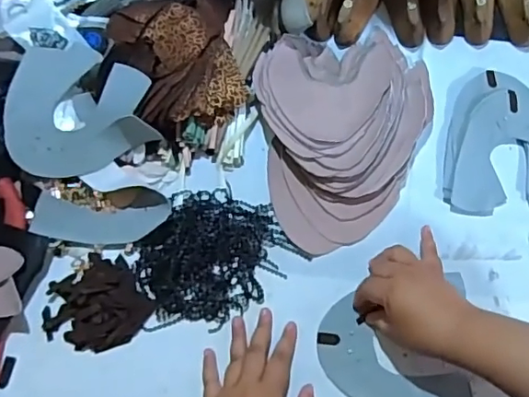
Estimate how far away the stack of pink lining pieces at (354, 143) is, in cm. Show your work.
Edges: (311, 40), (311, 256)
True span ≈ 27.7 cm
Span in pixels = 256 − 40 = 216 px
Focal length ≈ 530 px
Depth = focal length × true span / span in pixels = 530 × 27.7 / 216 = 68.0 cm
